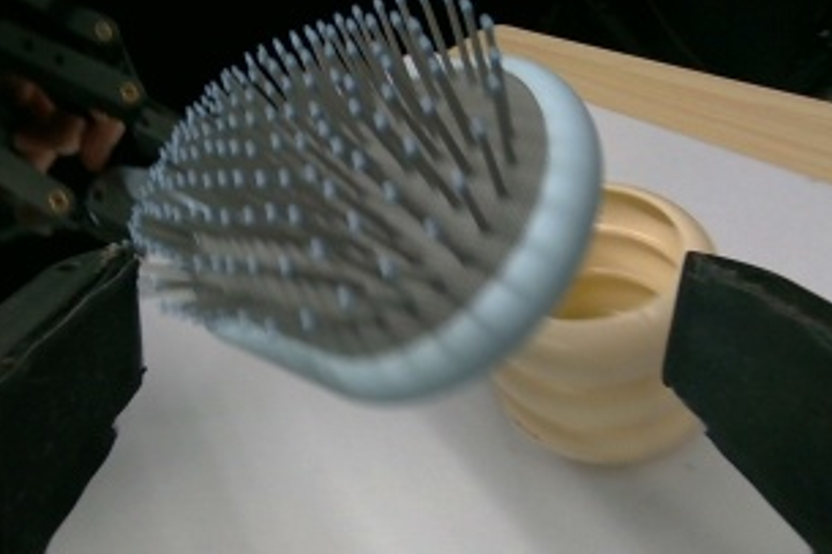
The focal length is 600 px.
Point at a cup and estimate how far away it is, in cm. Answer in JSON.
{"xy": [596, 350], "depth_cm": 21.7}
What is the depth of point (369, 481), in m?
0.31
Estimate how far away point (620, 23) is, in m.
1.42
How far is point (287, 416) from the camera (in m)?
0.36
